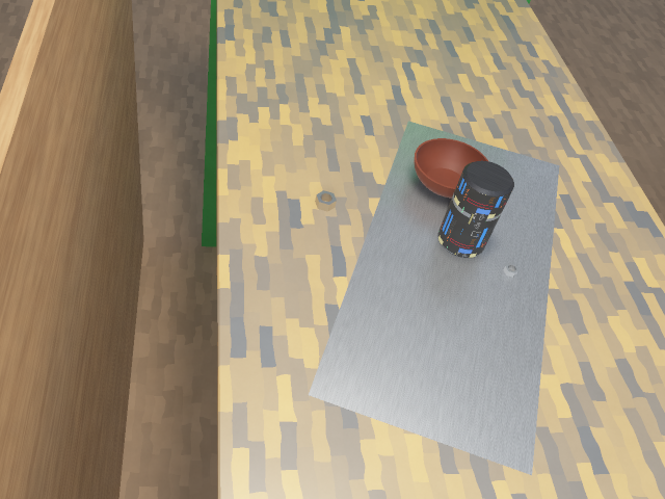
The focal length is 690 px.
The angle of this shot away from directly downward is 44 deg.
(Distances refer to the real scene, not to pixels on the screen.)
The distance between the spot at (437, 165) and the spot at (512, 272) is 221 mm.
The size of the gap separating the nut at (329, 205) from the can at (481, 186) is 147 mm.
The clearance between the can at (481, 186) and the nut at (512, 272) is 36 mm.
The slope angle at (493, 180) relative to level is 0 deg.
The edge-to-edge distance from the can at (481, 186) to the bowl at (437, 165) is 29 mm.
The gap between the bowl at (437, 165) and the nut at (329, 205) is 129 mm.
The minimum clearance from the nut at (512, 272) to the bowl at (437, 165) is 117 mm.
